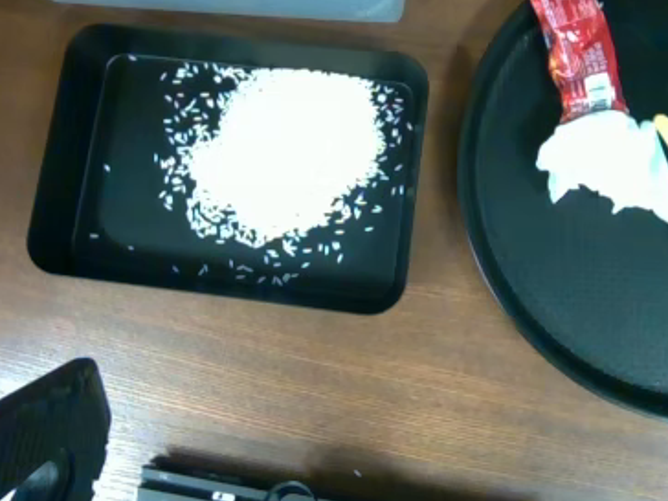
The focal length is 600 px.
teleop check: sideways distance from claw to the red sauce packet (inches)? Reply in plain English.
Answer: It's 5.3 inches right.
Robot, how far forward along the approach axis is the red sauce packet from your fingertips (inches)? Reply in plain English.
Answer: Close to 14.1 inches.
